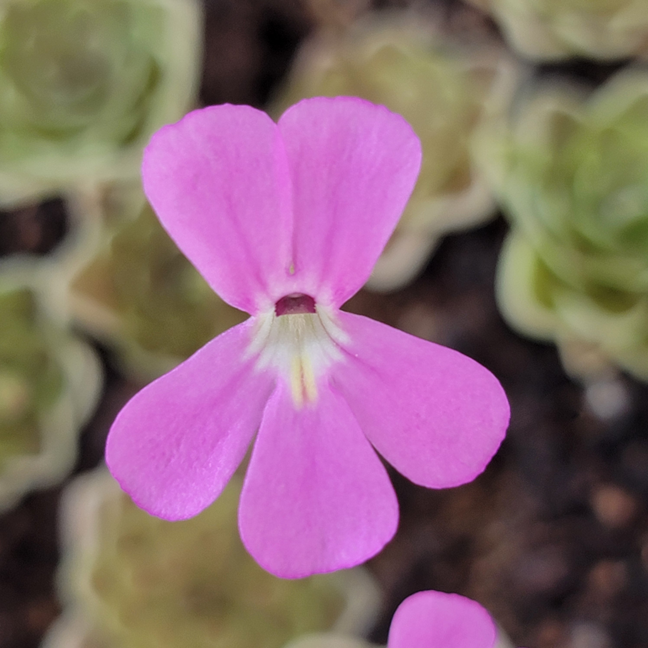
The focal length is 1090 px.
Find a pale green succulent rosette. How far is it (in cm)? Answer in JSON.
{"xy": [428, 106], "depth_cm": 7.6}
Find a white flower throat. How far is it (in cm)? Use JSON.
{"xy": [298, 345], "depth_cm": 6.0}
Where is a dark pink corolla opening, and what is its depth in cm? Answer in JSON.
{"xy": [295, 304], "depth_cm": 5.5}
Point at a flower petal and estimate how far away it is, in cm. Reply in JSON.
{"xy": [345, 188], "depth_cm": 4.9}
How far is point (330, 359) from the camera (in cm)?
5.8
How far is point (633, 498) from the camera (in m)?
0.08
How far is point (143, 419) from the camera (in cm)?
5.2
